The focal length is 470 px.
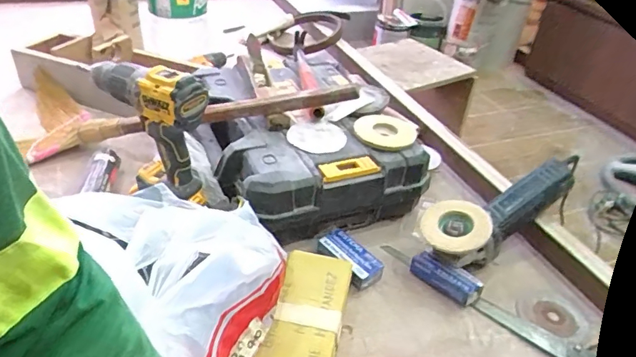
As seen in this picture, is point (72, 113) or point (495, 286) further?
point (72, 113)

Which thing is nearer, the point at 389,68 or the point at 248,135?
the point at 248,135

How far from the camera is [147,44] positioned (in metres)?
1.273

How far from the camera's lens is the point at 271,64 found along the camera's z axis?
102.5 cm

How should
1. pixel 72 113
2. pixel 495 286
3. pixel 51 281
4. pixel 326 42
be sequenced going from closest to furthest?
pixel 51 281, pixel 495 286, pixel 72 113, pixel 326 42

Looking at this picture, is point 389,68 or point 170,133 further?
point 389,68

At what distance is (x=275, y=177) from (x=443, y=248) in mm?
258

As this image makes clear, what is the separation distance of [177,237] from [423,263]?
0.354m

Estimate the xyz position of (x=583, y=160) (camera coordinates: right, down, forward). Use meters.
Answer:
(1.004, -0.070, 1.792)

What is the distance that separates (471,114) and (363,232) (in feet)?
4.678

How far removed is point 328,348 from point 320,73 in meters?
0.613

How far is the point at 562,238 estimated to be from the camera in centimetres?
76.8

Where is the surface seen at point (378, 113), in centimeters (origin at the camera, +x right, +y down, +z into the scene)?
(10.9, -11.7, 84.8)

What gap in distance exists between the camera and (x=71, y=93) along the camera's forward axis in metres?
1.012

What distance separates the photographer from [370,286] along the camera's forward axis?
2.233 ft

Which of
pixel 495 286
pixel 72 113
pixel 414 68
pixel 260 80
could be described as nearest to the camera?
pixel 495 286

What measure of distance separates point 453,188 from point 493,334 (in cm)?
34.6

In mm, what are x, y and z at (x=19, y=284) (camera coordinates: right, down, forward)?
(-165, 59, 262)

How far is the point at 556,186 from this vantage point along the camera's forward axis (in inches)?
30.74

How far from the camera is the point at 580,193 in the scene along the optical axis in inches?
62.69

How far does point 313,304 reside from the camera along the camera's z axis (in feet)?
1.942

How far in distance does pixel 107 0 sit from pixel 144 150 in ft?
1.554

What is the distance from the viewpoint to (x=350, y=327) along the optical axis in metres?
0.623
